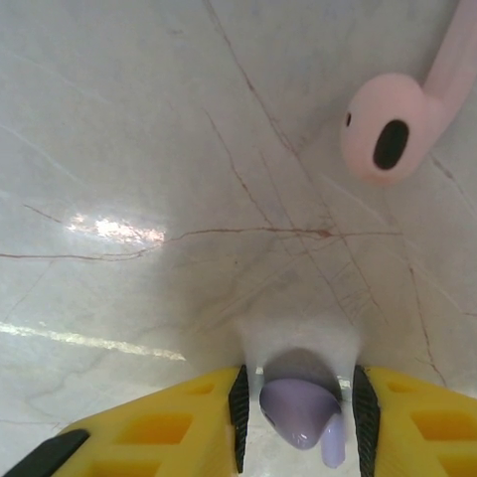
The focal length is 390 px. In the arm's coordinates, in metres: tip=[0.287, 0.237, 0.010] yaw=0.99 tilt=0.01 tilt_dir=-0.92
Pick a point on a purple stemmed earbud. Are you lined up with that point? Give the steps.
Purple stemmed earbud: pixel (302, 409)
Where the gripper would land: (300, 387)
Gap right in the image ≈ 0.001 m
Gap up in the image ≈ 0.002 m
Image right, in the arm's axes = (cos(yaw), sin(yaw)) = (cos(0.99), sin(0.99)) = (0.549, 0.836)
Image up, in the arm's axes = (-sin(yaw), cos(yaw)) = (-0.836, 0.549)
Move = gap right · image right + gap up · image up = 0.001 · (0.549, 0.836) + 0.002 · (-0.836, 0.549) = (-0.001, 0.002) m
Goal = tip + move = (0.287, 0.237) + (-0.001, 0.002) = (0.286, 0.239) m
Length of the move = √((-0.001)² + 0.002²) = 0.002 m
Lined up (within 0.02 m)? 0.002 < 0.02, so yes
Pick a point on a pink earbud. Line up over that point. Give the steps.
Pink earbud: pixel (395, 119)
Where the gripper would land: (300, 387)
Gap right in the image ≈ 0.013 m
Gap up in the image ≈ 0.065 m
Image right, in the arm's axes = (cos(yaw), sin(yaw)) = (cos(0.99), sin(0.99)) = (0.549, 0.836)
Image up, in the arm's axes = (-sin(yaw), cos(yaw)) = (-0.836, 0.549)
Move = gap right · image right + gap up · image up = 0.013 · (0.549, 0.836) + 0.065 · (-0.836, 0.549) = (-0.047, 0.047) m
Goal = tip + move = (0.287, 0.237) + (-0.047, 0.047) = (0.240, 0.284) m
Length of the move = √((-0.047)² + 0.047²) = 0.066 m
Lined up before the move (within 0.02 m)? 0.066 ≥ 0.02, so no
